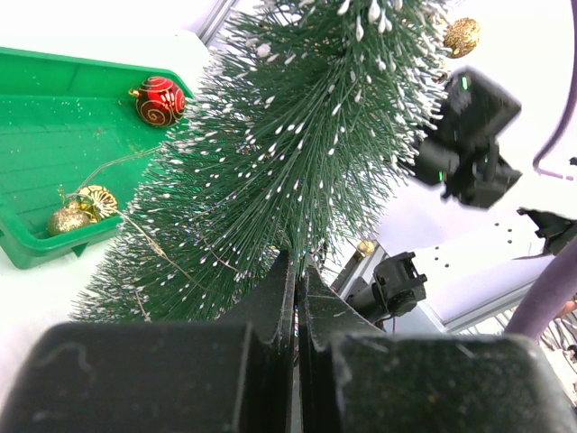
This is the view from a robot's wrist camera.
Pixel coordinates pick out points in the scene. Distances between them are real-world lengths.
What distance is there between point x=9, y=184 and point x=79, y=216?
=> about 8.2 cm
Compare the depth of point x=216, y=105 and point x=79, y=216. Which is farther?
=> point x=79, y=216
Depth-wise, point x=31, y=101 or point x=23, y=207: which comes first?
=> point x=23, y=207
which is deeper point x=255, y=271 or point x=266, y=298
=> point x=255, y=271
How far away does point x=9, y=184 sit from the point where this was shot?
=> about 36.4 cm
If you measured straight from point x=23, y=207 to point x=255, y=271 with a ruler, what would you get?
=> about 34.6 cm
